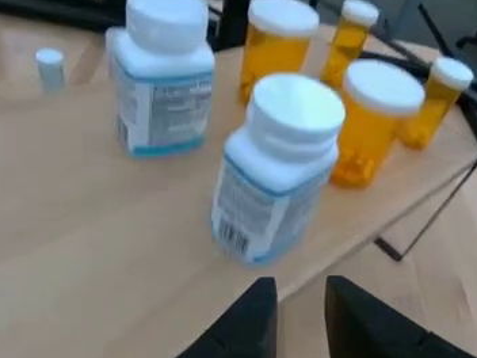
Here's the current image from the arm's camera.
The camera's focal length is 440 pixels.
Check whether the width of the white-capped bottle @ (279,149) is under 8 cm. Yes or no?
Yes
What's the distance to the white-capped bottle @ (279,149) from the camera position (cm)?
17.4
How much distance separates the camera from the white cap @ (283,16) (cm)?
26.8
